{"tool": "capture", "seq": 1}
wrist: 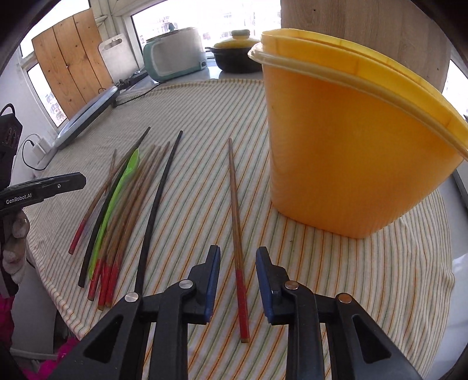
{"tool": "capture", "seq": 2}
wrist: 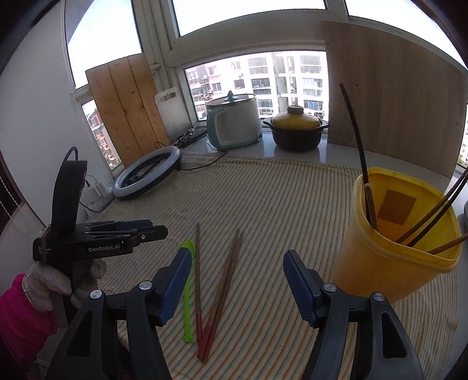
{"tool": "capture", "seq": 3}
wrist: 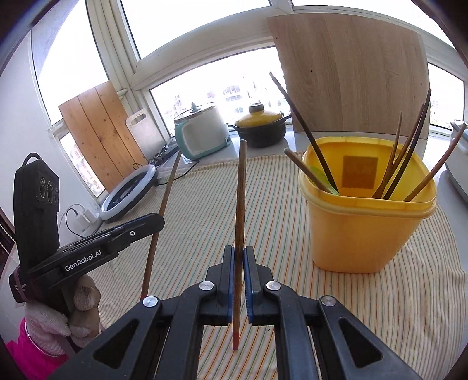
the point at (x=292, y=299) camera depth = 6.8 centimeters
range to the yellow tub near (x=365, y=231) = 12.3 centimeters
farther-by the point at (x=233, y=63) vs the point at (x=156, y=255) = 20.9 centimeters
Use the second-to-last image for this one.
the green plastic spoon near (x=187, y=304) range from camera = 22.1 centimeters
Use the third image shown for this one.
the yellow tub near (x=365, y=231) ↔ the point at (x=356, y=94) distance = 51.1 centimeters
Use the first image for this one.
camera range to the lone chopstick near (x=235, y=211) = 16.6 centimeters
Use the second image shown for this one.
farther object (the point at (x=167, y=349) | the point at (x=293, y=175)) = the point at (x=293, y=175)
